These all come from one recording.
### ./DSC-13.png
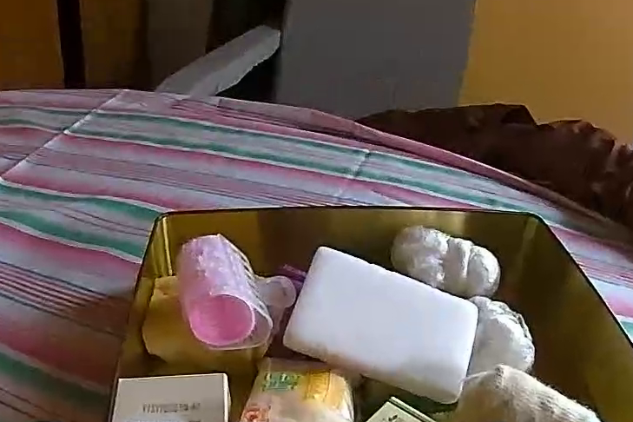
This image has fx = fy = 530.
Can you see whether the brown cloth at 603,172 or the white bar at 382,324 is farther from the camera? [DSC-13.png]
the brown cloth
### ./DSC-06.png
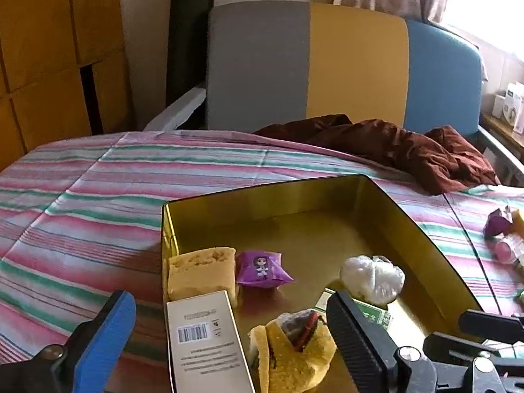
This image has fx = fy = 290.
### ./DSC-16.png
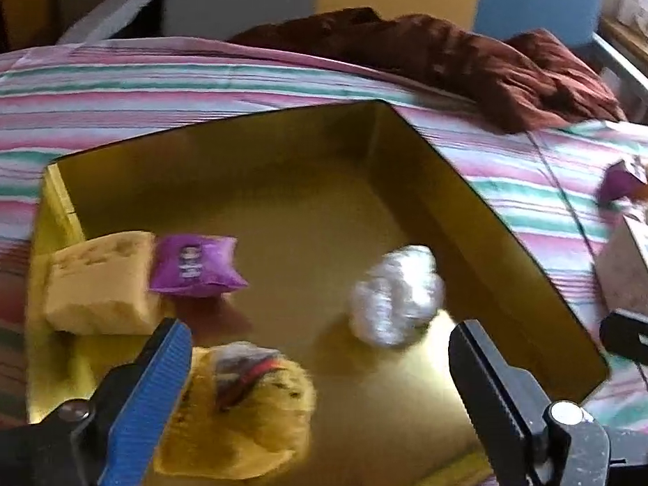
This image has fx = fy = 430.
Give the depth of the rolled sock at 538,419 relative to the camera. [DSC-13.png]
around 214 mm
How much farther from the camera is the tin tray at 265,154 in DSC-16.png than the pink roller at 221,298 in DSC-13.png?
90 mm
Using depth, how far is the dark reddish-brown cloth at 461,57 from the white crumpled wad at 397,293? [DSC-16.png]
around 337 mm
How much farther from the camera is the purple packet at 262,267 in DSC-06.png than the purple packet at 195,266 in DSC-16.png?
39 mm
